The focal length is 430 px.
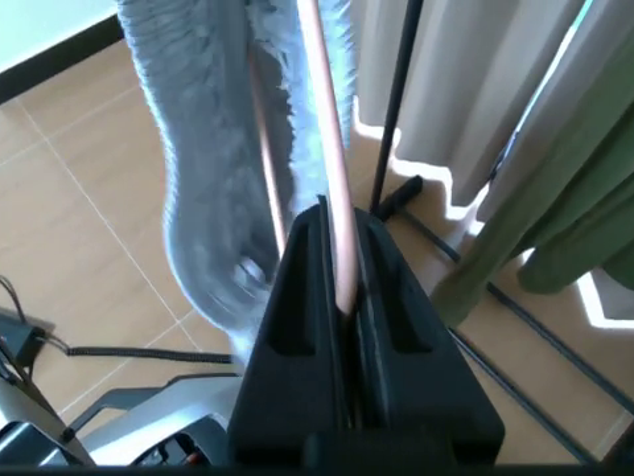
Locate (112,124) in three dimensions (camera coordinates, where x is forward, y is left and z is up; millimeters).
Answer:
(1330, 645, 357)

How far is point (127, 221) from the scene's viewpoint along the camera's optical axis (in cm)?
118.1

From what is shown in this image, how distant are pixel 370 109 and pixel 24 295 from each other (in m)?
1.04

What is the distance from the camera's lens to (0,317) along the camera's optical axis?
3.391 ft

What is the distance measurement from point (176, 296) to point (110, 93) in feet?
2.53

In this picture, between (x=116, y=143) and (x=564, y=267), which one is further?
(x=116, y=143)

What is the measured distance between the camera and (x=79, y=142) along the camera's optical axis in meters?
1.31

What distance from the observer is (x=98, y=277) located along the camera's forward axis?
3.635ft

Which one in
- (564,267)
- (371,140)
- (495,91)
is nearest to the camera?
(564,267)

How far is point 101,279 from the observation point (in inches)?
43.45

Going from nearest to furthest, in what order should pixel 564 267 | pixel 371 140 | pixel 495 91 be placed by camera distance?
pixel 564 267
pixel 495 91
pixel 371 140

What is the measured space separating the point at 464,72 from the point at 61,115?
1.23 m

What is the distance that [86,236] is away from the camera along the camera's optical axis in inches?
45.90

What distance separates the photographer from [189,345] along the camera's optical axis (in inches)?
40.10

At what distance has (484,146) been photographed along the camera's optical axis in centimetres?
100.7

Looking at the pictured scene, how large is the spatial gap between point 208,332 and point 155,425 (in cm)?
34.5

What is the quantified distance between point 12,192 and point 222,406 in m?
1.00

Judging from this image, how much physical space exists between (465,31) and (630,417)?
85.0 centimetres

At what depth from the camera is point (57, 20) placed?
4.774 feet

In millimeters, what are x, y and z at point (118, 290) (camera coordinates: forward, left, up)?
(1091, 514, -135)

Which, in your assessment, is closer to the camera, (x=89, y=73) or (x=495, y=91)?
(x=495, y=91)

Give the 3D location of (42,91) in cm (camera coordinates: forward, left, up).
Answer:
(140.2, 92.1, 49.1)

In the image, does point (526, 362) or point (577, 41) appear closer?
point (577, 41)
